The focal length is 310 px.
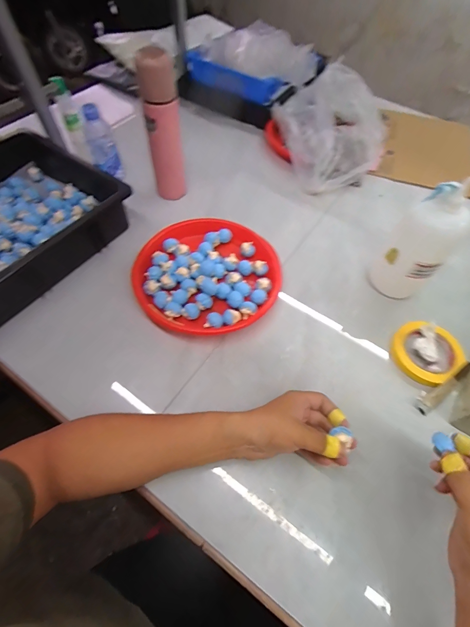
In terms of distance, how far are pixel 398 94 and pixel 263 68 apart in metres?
1.324

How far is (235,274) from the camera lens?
54.9cm

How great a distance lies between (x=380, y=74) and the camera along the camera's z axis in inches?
65.69

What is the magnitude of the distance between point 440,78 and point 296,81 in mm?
1270

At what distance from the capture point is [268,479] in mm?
410

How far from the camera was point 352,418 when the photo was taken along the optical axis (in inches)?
17.93

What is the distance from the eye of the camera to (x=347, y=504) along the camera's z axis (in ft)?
1.318

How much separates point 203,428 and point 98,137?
0.603m

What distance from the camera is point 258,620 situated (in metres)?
0.419

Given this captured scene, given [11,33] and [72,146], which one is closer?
[11,33]

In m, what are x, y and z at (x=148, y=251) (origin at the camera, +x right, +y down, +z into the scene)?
(-0.156, -0.112, 0.564)

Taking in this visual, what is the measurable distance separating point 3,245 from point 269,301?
18.18 inches

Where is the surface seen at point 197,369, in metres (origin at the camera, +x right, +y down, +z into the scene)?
(-0.059, 0.087, 0.486)

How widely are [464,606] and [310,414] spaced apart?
22.0 cm

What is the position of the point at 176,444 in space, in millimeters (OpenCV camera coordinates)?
(-69, 154, 368)

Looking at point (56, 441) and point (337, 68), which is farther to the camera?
point (337, 68)

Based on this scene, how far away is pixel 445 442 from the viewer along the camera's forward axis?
357mm

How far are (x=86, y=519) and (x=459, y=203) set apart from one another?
3.959 ft

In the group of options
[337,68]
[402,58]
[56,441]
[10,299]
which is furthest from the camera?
[402,58]

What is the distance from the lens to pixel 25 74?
0.555m

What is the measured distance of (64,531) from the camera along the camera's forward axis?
0.934 metres

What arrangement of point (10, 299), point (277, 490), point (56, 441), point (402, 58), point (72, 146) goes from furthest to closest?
point (402, 58) → point (72, 146) → point (10, 299) → point (277, 490) → point (56, 441)

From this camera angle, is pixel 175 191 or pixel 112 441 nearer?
pixel 112 441
